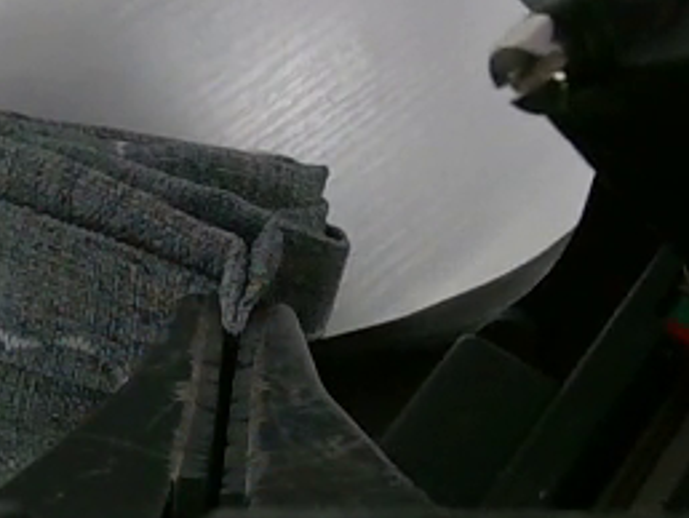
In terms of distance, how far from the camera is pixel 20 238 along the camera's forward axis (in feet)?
0.524

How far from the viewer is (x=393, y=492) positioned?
0.082 metres

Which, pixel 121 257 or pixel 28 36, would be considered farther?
pixel 28 36

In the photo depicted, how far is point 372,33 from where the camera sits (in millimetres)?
226

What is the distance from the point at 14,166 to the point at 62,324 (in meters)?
0.029

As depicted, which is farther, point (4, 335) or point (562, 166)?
point (562, 166)

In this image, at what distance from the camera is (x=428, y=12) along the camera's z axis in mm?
232

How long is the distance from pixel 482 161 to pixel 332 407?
154mm

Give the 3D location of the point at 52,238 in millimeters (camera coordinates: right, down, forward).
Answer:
(-45, -3, 158)

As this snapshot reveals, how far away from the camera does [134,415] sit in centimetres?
9.9

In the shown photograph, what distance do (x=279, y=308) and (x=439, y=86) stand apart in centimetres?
11.3

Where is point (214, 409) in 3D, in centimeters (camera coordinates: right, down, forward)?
(-1.3, 1.5, 10.2)

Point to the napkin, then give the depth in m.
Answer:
(46,324), 0.159 m

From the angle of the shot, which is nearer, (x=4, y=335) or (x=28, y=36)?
(x=4, y=335)

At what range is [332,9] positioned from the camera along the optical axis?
8.64 inches

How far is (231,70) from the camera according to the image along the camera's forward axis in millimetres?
211

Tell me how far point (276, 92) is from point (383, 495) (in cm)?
14.7

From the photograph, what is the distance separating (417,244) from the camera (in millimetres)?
243
